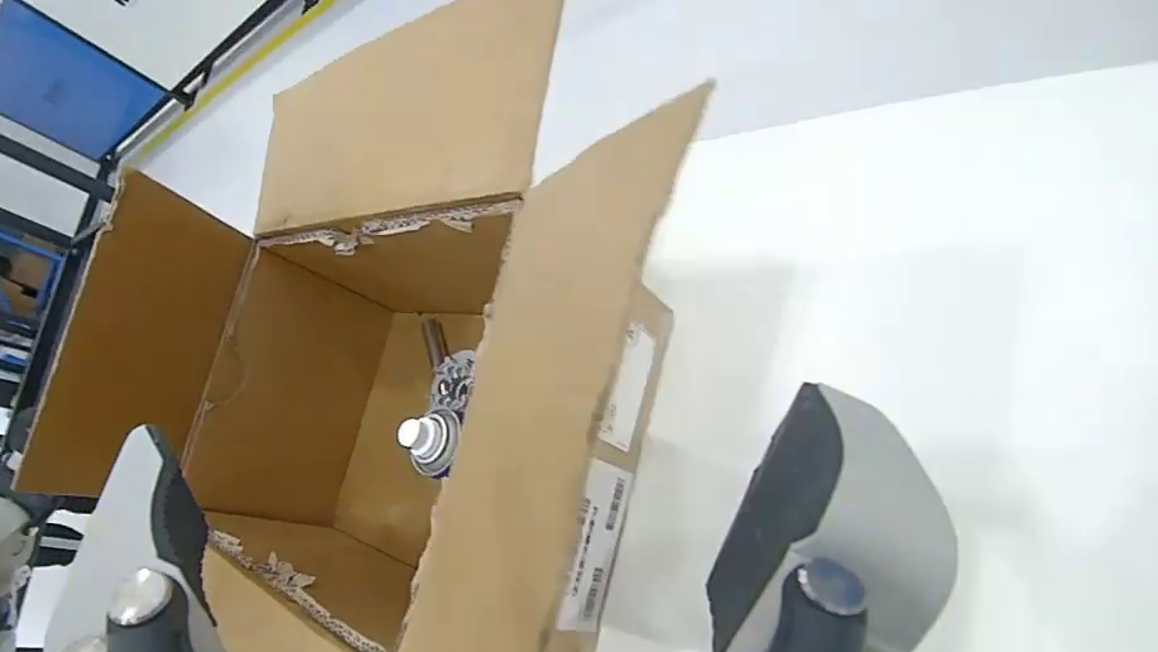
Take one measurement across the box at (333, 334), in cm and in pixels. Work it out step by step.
Physical size ≈ 41.2 cm
Edge pixels: (85, 273), (648, 412)
Size in pixels = √((648 - 85)² + (412 - 273)²) = 580 px
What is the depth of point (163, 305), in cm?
47.1
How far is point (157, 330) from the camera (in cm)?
47.1
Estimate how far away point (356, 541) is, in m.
0.543
